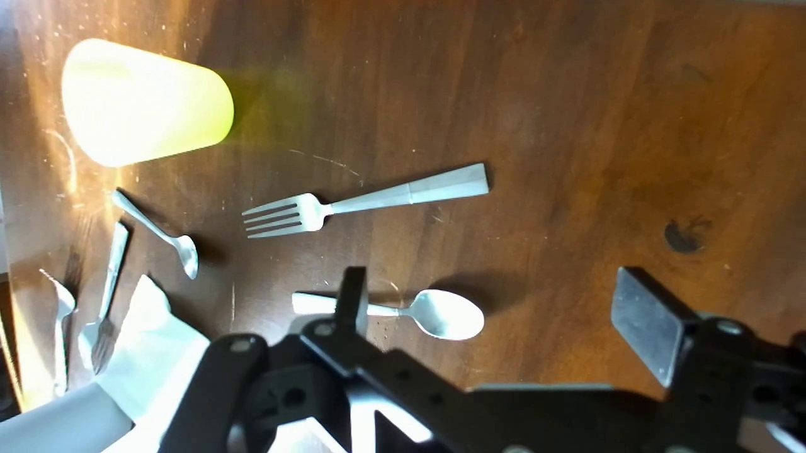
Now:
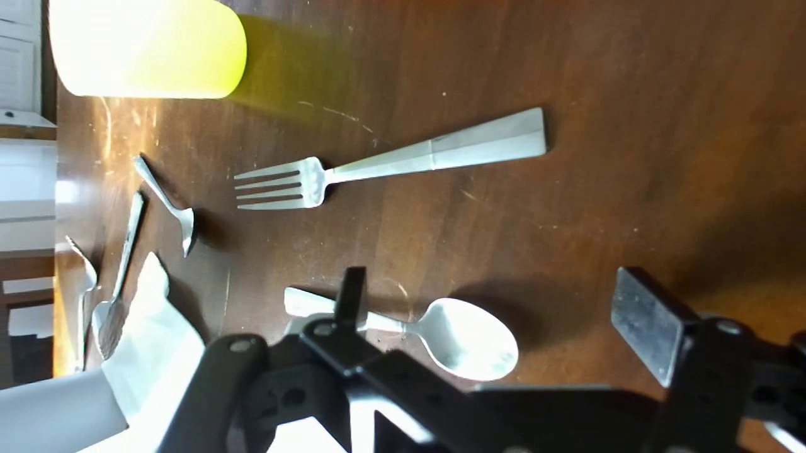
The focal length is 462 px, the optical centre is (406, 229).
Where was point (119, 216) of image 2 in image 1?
[97, 244]
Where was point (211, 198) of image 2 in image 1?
[207, 226]
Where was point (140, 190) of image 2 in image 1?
[121, 220]
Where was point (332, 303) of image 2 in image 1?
[334, 301]
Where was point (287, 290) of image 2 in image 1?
[294, 295]
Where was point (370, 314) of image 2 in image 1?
[369, 305]
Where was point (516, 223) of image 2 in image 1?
[472, 236]
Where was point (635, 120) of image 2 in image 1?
[541, 173]
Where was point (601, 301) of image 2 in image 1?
[530, 281]
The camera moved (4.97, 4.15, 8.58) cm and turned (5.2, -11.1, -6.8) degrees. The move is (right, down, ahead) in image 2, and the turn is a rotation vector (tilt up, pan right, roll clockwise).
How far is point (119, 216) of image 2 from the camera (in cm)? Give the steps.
Same point in image 1: (97, 244)
Lens distortion: small
With the camera's turn undone = (97, 244) rotated by (-5.2, 11.1, 6.8) degrees = (210, 254)
Parallax in x = 210 - 119 = 91 px
Pixels from centre = 210 - 406 = -196 px
Depth = (focal length · move right - pixels from centre · move ahead) / parallax = (462 · 4.97 - (-196) · 8.58) / 91 = (2296.14 - (-1681.68)) / 91 = 3977.82 / 91 = 43.7 cm
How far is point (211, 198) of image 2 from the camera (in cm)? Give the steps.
Same point in image 1: (207, 226)
Lens distortion: small
With the camera's turn undone = (207, 226) rotated by (-5.2, 11.1, 6.8) degrees = (305, 250)
Parallax in x = 305 - 211 = 94 px
Pixels from centre = 305 - 406 = -101 px
Depth = (focal length · move right - pixels from centre · move ahead) / parallax = (462 · 4.97 - (-101) · 8.58) / 94 = (2296.14 - (-866.58)) / 94 = 3162.72 / 94 = 33.6 cm
